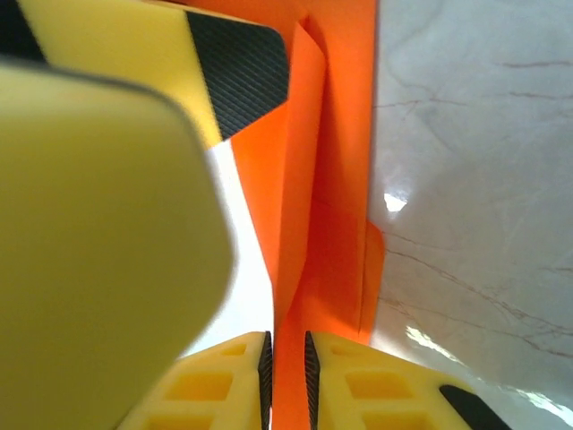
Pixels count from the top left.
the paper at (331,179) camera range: 3 inches
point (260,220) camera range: 5 inches
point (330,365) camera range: 3 inches
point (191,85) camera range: 3 inches
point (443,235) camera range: 3 inches
